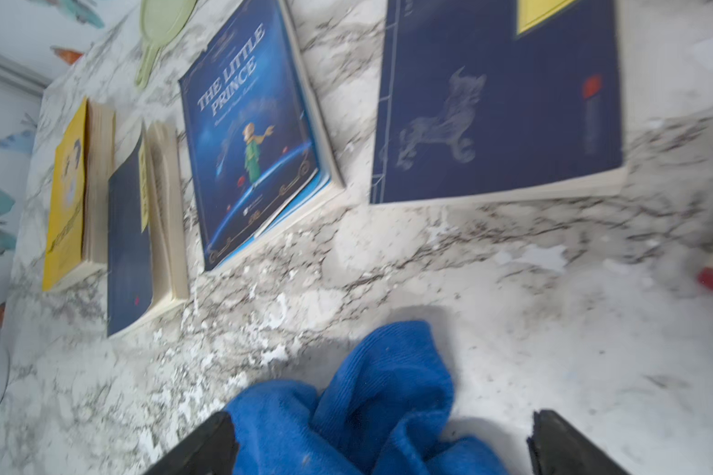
> Sideways bump of the navy yellow-labelled book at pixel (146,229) with the gripper: leading edge is left or right, camera view? Answer in JSON.
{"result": "left"}
> Suppose a grasp at the current spot misses the navy yellow-labelled book. Seen from the camera, which side of the navy yellow-labelled book did the empty grasp land on, left or right? Answer in JSON.
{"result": "right"}
